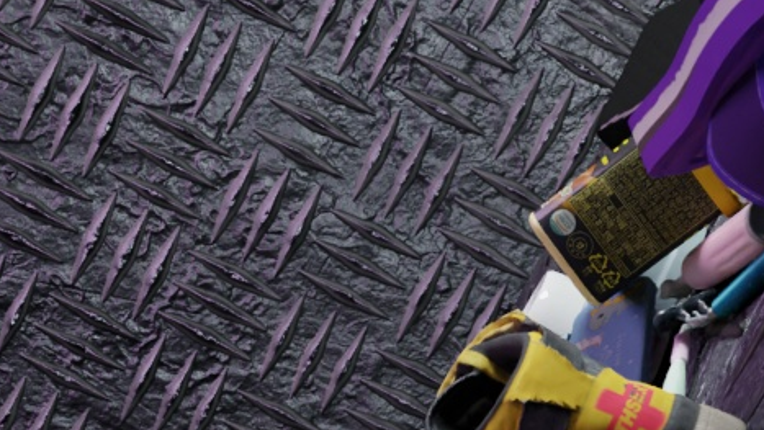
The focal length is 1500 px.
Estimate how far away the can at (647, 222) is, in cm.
88.6
